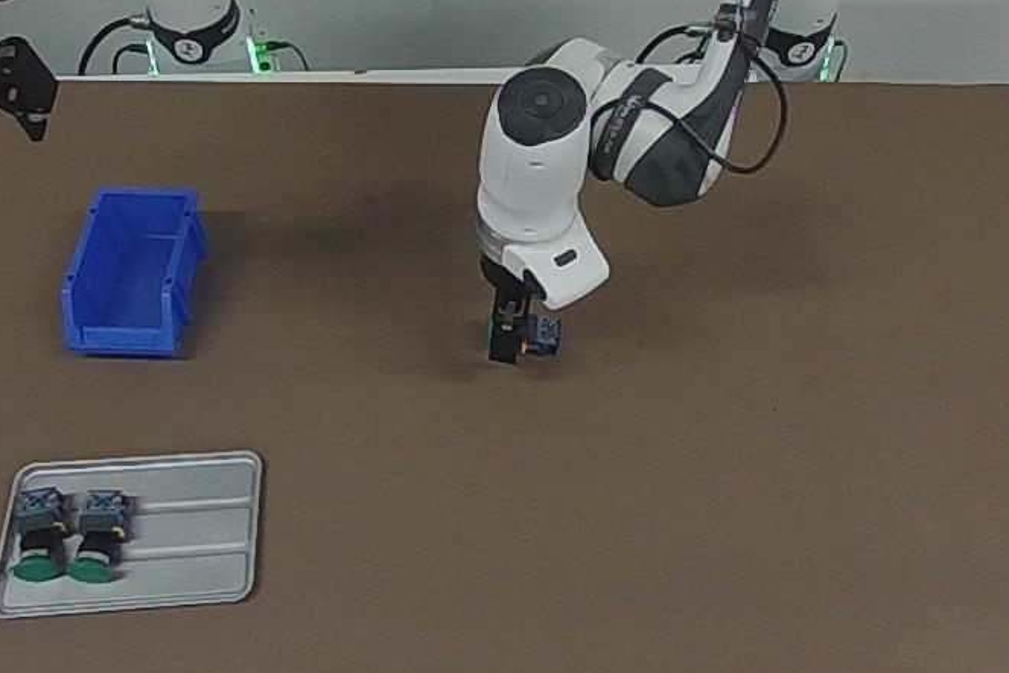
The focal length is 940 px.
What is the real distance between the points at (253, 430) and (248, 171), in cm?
34.9
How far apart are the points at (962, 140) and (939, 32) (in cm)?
96.8
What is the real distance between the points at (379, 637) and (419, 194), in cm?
51.5
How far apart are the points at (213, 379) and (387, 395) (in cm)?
18.4
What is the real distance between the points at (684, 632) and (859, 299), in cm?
43.0
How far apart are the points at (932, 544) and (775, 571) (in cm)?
15.4
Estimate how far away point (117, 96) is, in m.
1.22
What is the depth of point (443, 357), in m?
1.00
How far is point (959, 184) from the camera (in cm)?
115.3
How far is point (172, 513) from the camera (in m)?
0.89
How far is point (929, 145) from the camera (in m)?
1.19
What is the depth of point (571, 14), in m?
1.95
